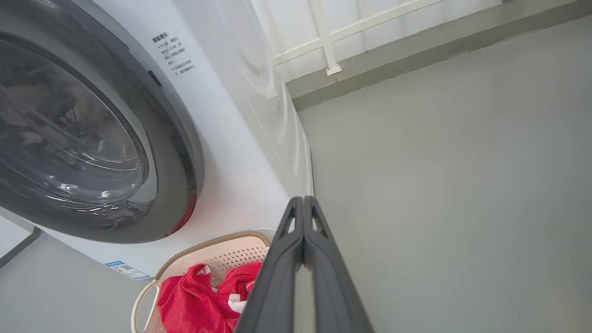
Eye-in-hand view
The spot at pixel (377,28) sits 109 centimeters from the camera.
Of the spot at pixel (510,75) and the spot at pixel (484,234), the one farther from the camera is the spot at pixel (510,75).
In camera coordinates, the spot at pixel (511,265) has a depth of 37 centimeters.
Of the spot at pixel (367,255) and the spot at pixel (373,45), the shallower in depth is the spot at pixel (367,255).
The camera sees the spot at pixel (318,124) at a depth of 98 centimeters.
Going straight from the spot at pixel (511,265) to the spot at pixel (318,124) covers 75 centimeters.
